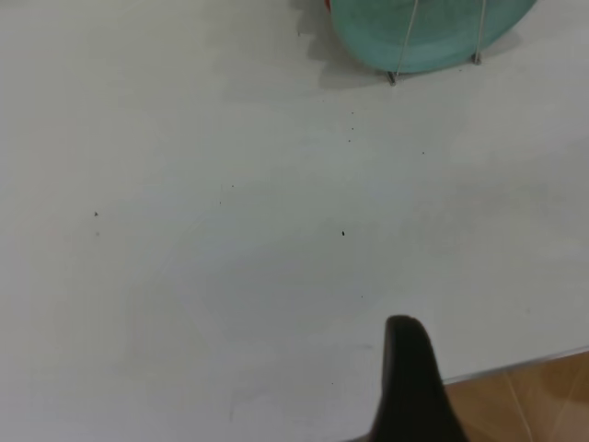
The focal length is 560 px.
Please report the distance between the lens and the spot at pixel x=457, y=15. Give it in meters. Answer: 0.505
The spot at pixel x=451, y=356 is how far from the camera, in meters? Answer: 0.420
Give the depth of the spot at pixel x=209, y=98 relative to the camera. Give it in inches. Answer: 21.3
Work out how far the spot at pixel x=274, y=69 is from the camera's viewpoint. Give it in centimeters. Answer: 55.1
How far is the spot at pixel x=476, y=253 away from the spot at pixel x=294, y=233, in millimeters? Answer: 149
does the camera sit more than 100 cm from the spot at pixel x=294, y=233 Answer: No
